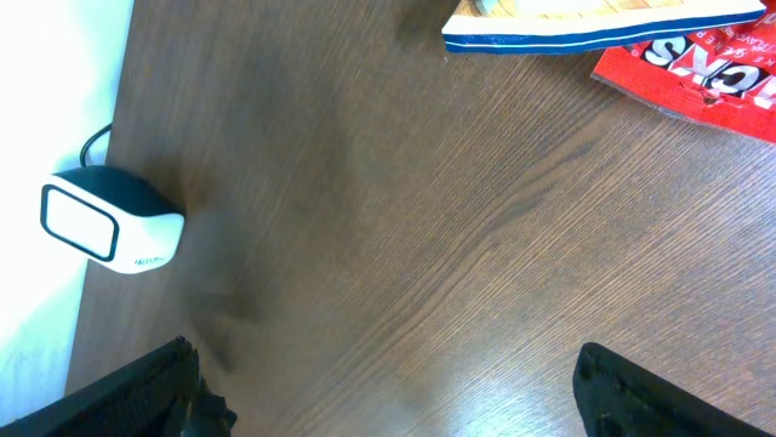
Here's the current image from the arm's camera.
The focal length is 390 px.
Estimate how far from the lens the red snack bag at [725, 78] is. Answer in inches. Looks like 7.6 in.
